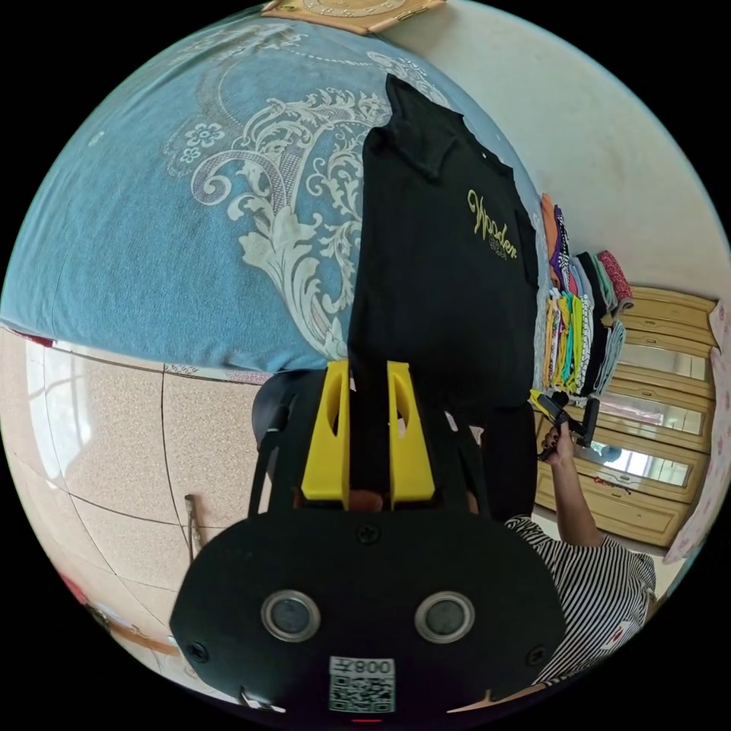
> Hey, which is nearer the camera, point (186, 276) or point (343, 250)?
point (186, 276)
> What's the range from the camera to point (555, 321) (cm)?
around 84.7 cm
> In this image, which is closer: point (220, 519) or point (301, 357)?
point (301, 357)
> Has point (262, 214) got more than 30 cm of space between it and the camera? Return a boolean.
false
